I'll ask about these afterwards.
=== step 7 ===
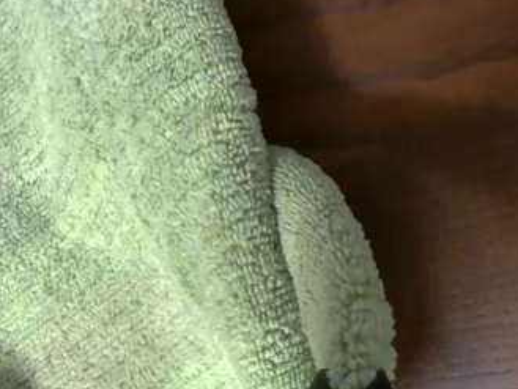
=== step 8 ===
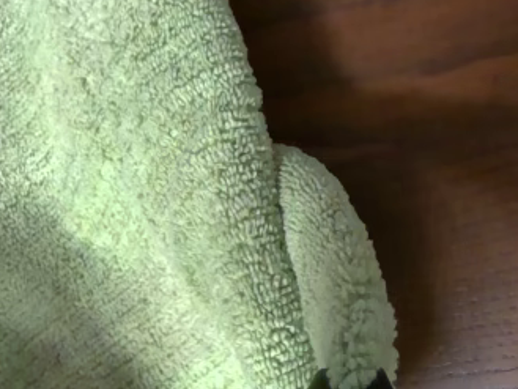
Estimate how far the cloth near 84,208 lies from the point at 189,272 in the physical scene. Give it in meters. About 0.054 meters
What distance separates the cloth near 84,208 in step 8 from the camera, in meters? About 0.196 meters
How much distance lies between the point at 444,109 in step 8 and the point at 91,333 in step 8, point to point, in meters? About 0.149 meters
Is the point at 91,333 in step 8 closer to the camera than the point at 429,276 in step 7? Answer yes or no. No
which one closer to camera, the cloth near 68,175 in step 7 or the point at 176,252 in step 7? The point at 176,252 in step 7
